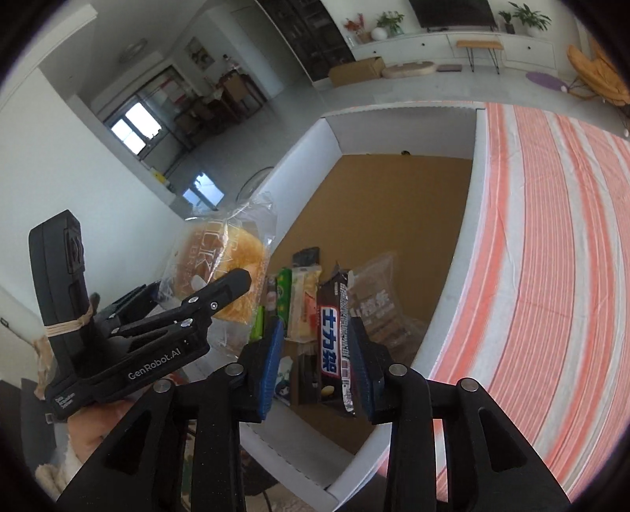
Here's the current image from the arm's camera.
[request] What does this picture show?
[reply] Black grippers are working over an open cardboard box of packaged snacks, with one of them close to a plastic-wrapped piece of bread.
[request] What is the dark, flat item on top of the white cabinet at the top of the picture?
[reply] A television
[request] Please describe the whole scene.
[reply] An open box with white sides and a brown bottom holds several packaged items beside a striped cloth, with black gripper jaws reaching in from the bottom edge. On the left, a hand is near another black gripper and a bread-like item in clear wrapping. Behind them is a room with a shiny pale floor, a white cabinet, potted plants and a television.
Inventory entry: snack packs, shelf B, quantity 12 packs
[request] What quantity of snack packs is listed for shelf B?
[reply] The listed quantity is 12 packs.
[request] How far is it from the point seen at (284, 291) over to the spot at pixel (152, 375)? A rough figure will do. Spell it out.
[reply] Twenty-one centimetres
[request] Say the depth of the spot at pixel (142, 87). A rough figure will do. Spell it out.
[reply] Two hundred ninety-eight centimetres
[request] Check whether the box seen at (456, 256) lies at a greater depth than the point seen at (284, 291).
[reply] No
